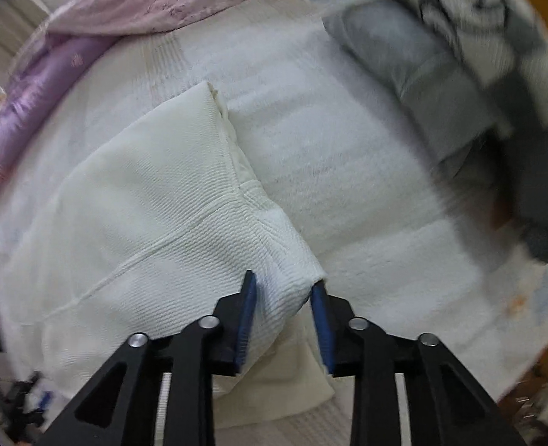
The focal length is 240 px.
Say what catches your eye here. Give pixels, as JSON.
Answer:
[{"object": "garment", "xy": [289, 253]}]

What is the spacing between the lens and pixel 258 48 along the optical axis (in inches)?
11.43

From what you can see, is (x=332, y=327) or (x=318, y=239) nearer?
(x=332, y=327)

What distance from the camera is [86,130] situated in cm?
32.5

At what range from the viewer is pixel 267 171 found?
253mm

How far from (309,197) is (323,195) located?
0.01 meters

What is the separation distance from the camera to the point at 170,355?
66mm

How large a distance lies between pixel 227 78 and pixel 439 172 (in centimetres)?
30.0

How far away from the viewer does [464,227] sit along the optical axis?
207 millimetres

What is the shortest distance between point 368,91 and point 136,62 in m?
0.43

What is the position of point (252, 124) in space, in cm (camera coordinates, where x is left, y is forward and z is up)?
(2.6, 26.5, 11.6)

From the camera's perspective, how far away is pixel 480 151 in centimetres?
17.4

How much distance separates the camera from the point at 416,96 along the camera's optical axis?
189 millimetres

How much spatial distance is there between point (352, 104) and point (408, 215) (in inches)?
5.71

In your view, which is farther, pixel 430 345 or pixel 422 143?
pixel 422 143

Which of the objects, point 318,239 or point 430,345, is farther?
point 318,239

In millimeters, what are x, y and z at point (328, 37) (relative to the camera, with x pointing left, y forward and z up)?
(-81, 276, 283)

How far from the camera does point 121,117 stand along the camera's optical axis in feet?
1.01
